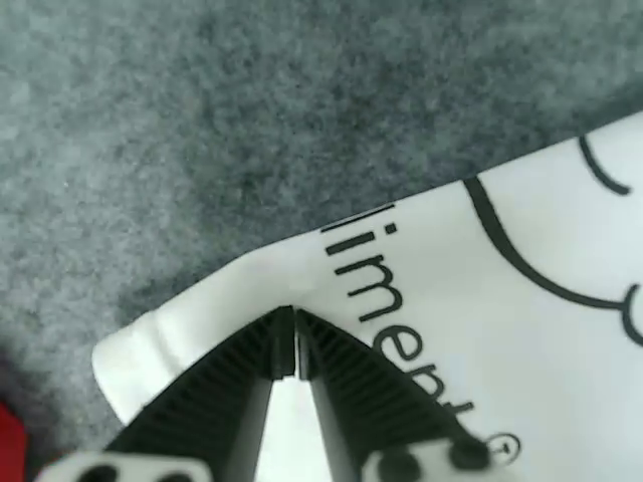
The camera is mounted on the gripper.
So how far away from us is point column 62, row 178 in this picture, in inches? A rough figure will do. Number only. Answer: 4
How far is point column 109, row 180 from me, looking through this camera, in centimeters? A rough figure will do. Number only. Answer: 11
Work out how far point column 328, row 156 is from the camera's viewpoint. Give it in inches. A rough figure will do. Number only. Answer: 4
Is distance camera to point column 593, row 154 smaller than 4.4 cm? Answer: No.
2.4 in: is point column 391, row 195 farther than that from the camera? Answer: Yes.
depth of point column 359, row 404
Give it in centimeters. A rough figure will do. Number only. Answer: 9
